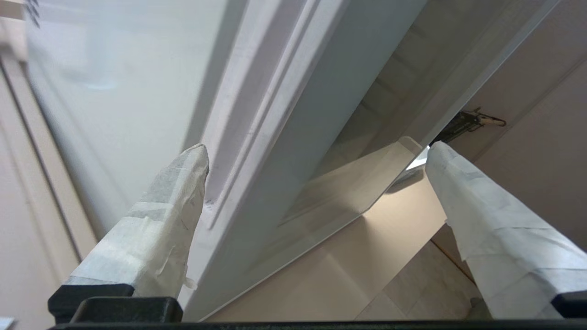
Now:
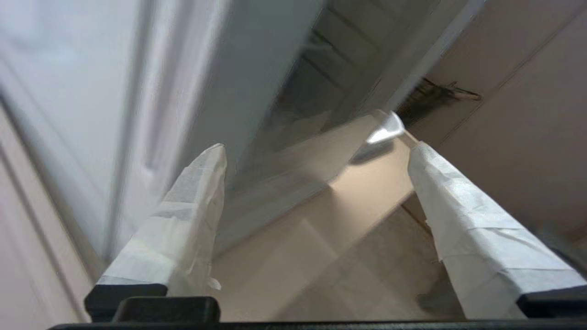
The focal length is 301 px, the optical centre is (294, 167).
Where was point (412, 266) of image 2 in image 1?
[438, 299]
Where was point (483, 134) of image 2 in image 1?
[510, 161]
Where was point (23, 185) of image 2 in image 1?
[65, 214]
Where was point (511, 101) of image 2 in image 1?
[539, 127]
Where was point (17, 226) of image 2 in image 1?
[57, 256]
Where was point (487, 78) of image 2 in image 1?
[513, 104]
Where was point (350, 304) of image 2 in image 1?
out of view
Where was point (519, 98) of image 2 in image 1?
[549, 124]
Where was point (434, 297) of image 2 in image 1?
out of view
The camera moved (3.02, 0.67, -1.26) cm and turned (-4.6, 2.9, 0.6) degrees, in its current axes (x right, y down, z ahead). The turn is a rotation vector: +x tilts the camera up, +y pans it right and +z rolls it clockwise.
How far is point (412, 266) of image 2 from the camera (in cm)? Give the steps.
Match in image 1: (438, 299)
Lens distortion: small
Without the rotation = (438, 299) rotated by (4.6, -2.9, -0.6) degrees = (417, 267)
Parallax in x = 417 − 412 = 5 px, too small to triangulate
Depth ≈ 190.6 cm
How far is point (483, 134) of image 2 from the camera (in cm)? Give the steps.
Match in image 1: (510, 161)
Lens distortion: small
Without the rotation = (510, 161) rotated by (4.6, -2.9, -0.6) degrees = (489, 135)
Parallax in x = 489 − 483 = 6 px, too small to triangulate
Depth ≈ 173.5 cm
